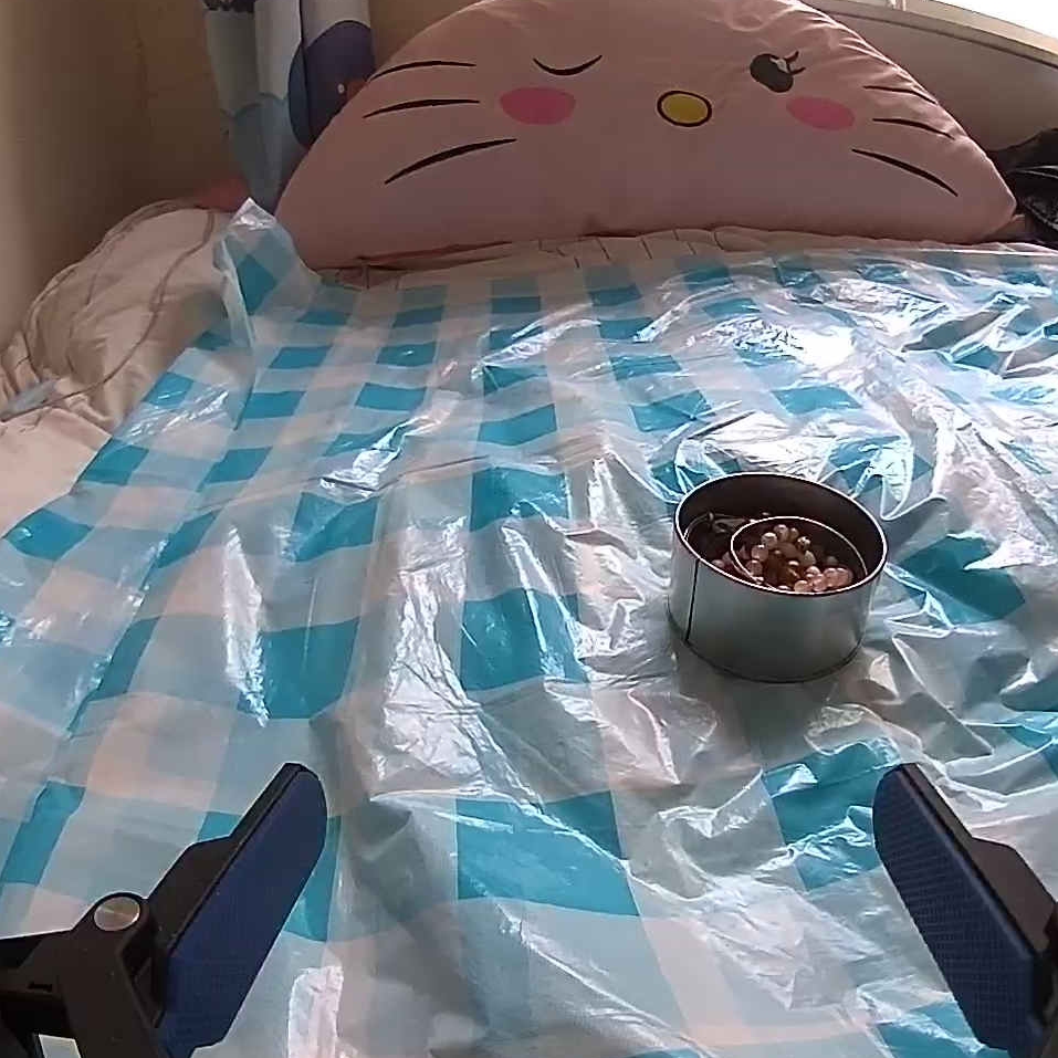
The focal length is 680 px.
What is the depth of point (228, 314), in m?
0.578
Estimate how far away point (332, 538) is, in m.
0.364
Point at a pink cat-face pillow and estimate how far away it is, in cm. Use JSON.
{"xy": [590, 102], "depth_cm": 74.5}
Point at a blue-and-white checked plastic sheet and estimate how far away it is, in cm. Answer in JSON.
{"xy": [597, 981], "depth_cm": 16.2}
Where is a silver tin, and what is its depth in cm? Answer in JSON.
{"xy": [768, 636], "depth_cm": 27.8}
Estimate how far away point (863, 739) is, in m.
0.251
